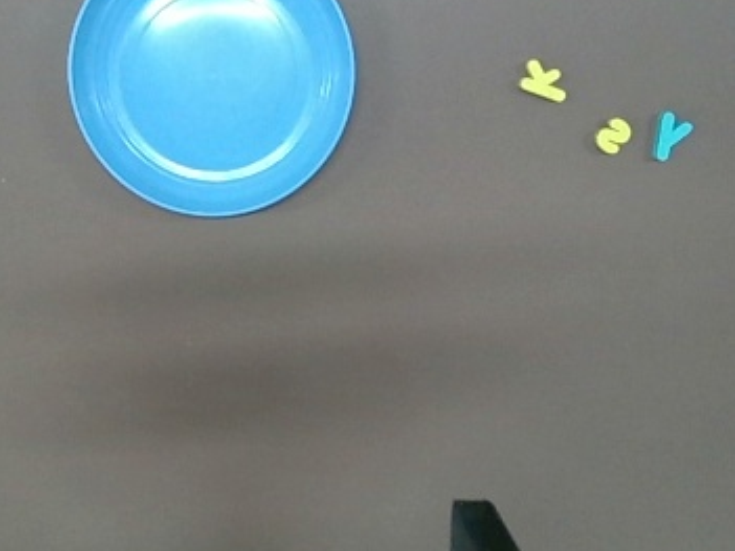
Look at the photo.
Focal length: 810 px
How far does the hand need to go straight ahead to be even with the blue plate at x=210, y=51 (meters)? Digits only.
0.421
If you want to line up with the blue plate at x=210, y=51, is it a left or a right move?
left
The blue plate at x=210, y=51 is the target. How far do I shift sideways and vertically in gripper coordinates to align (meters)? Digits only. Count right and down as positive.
[-0.030, -0.139]
